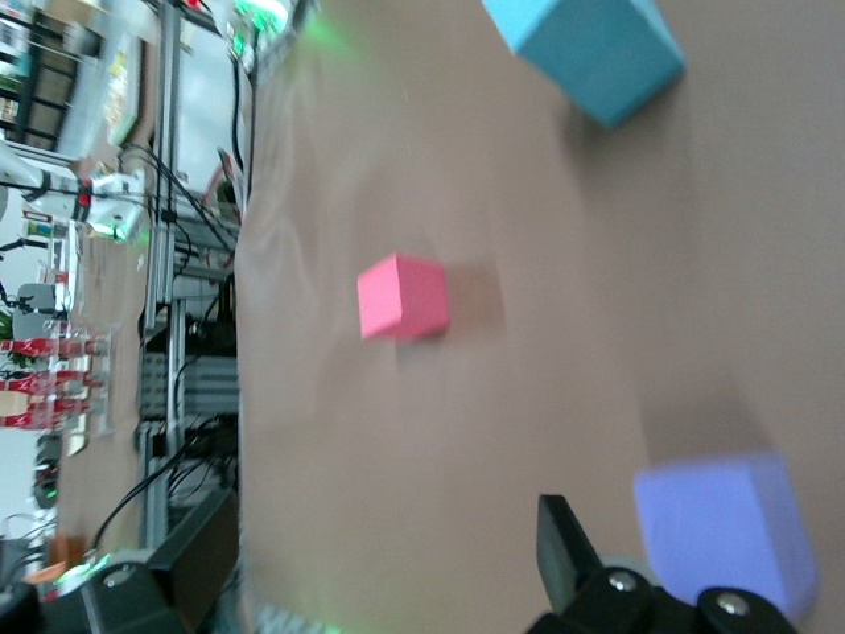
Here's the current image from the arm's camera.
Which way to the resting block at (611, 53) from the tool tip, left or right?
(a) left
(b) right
(b) right
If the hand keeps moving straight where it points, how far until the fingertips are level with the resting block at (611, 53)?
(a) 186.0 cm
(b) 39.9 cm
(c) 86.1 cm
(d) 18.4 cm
(d) 18.4 cm
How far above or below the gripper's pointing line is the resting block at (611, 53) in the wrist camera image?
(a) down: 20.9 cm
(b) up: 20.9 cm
(b) up: 20.9 cm
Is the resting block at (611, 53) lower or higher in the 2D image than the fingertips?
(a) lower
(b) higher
(b) higher
